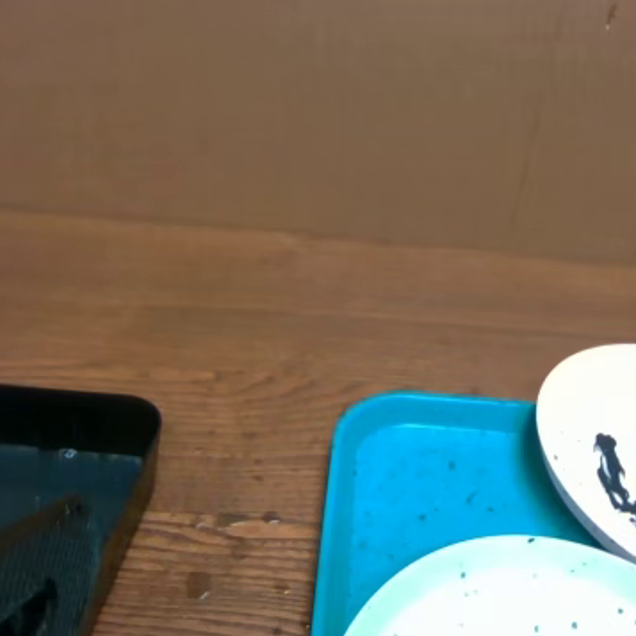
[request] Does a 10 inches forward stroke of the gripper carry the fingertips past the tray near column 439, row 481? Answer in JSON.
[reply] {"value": true}
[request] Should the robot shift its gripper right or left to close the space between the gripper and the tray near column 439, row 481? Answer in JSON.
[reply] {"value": "right"}
